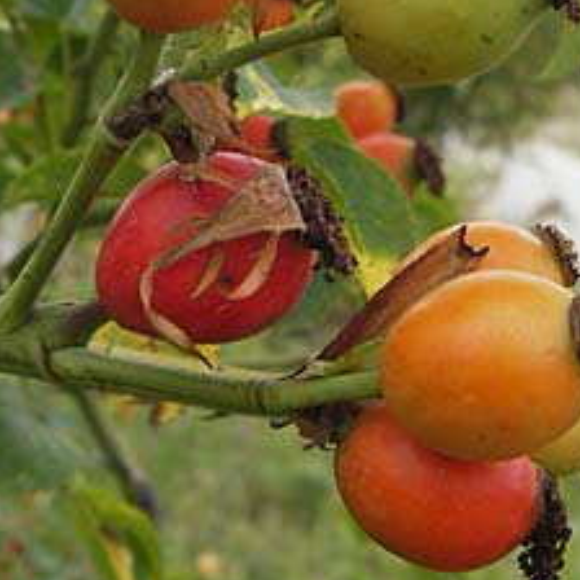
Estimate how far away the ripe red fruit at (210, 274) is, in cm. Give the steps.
Edges: (96, 256), (314, 256)
Physical span ~ 2.1 cm
Apparent span = 314 - 96 = 218 px
Focal length ~ 1870 px
Depth = focal length * physical span / apparent span = 1870 * 2.1 / 218 = 18.0 cm
